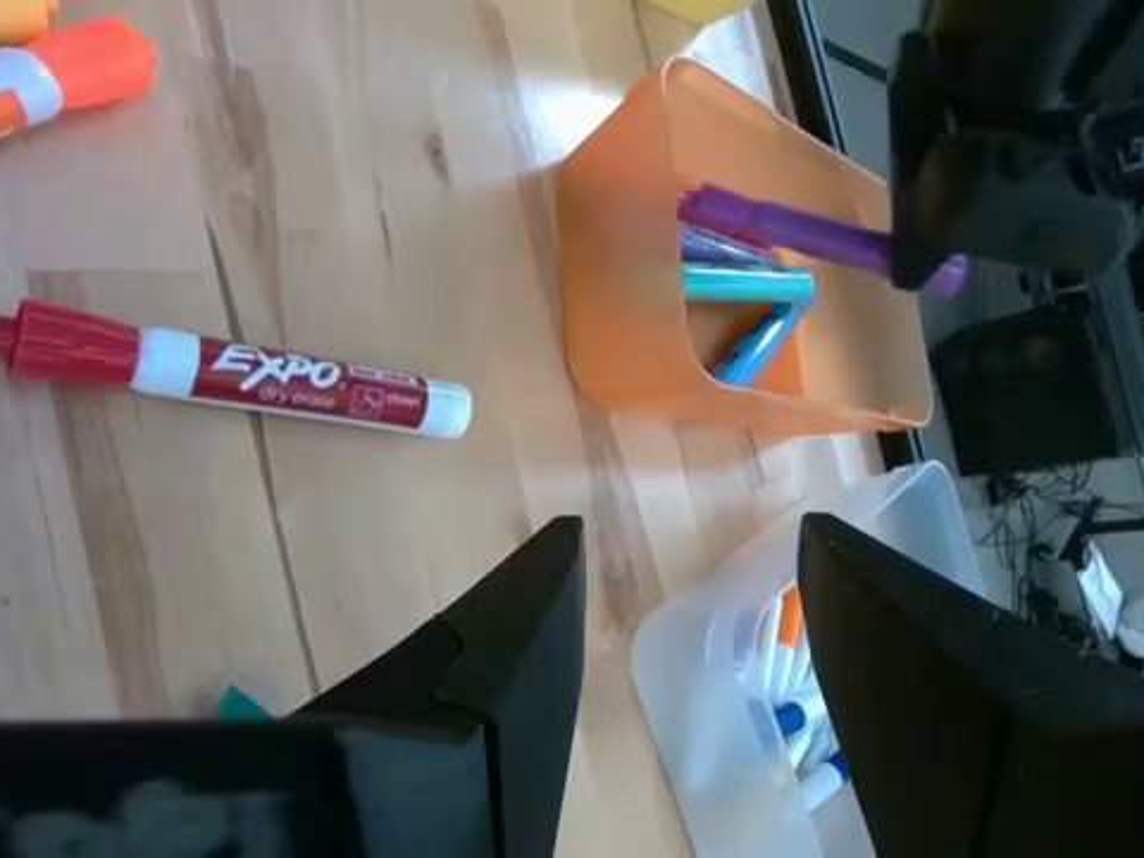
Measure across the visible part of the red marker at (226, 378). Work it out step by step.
Actual span: about 1.6 cm
Edge pixels: (223, 404), (232, 343)
Span in the image = sqrt((232 - 223)^2 + (404 - 343)^2) = 62 px
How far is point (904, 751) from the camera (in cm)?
8.0
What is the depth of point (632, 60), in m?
0.373
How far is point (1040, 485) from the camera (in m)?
2.856
